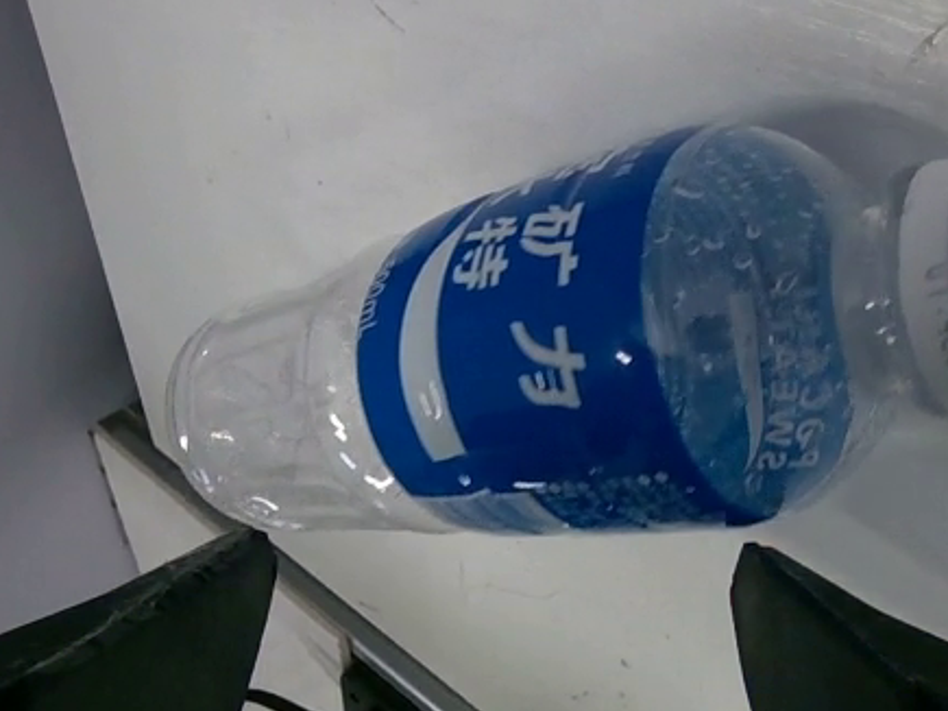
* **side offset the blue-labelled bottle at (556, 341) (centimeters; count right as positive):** 1
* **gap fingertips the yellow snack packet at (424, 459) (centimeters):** not found
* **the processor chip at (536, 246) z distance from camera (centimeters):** not in the image
